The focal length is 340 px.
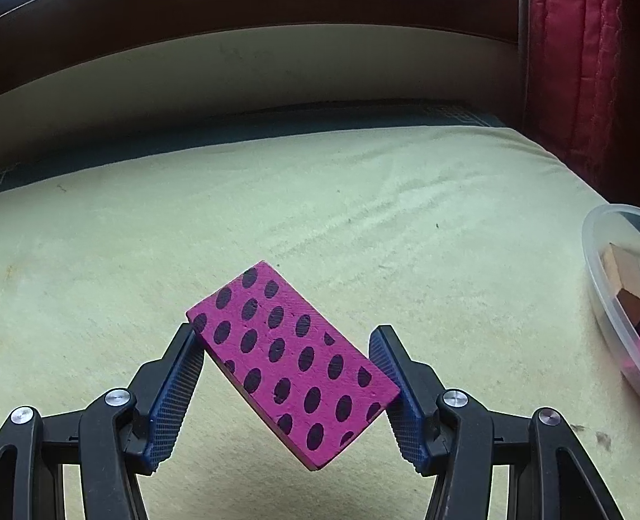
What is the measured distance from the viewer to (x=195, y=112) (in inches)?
15.50

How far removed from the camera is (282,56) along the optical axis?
381mm

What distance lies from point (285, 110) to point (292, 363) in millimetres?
396

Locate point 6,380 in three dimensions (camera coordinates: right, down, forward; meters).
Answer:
(-0.182, 0.077, 0.129)

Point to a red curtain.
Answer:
[574, 30]

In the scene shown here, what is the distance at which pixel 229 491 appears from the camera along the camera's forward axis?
4.46 inches

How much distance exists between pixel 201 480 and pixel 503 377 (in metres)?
0.151

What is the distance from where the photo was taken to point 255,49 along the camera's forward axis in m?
0.366

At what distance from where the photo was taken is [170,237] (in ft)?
0.747

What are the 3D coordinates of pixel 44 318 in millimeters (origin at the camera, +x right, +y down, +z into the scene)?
(-175, 41, 166)

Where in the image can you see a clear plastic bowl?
(615,311)

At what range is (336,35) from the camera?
38.1 cm

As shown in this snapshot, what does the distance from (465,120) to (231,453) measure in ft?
1.516

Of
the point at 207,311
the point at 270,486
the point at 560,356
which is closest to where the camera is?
the point at 207,311

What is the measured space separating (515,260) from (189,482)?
0.778ft

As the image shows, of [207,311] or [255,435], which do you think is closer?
[207,311]

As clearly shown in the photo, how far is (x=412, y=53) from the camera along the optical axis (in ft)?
1.390

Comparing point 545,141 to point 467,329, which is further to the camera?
point 545,141

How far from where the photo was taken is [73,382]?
14.0cm

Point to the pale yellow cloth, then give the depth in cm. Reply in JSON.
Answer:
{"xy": [172, 225], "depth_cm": 23.7}
